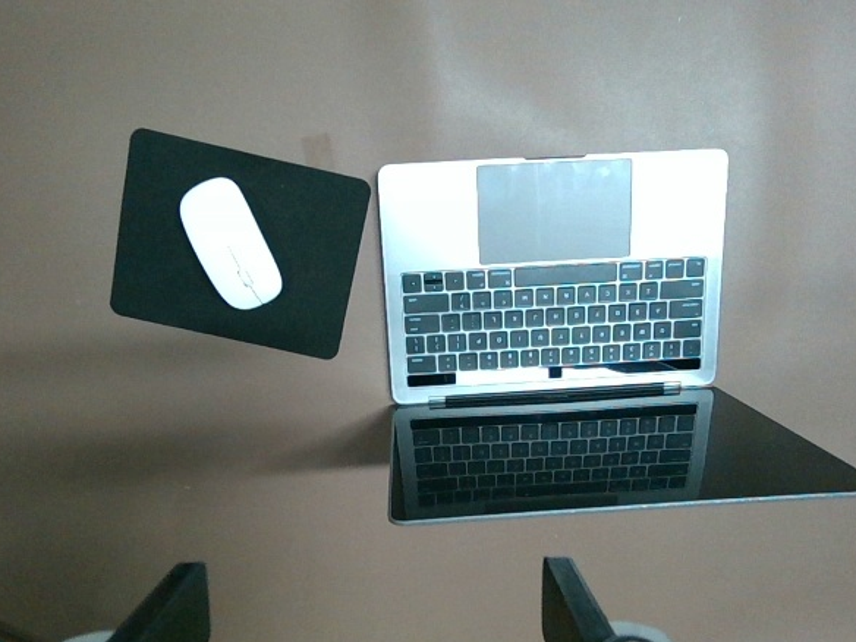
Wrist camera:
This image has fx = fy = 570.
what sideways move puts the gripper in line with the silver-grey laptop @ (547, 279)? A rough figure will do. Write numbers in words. Right by thirteen centimetres.
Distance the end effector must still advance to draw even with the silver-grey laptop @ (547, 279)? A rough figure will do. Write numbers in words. Thirty-five centimetres.
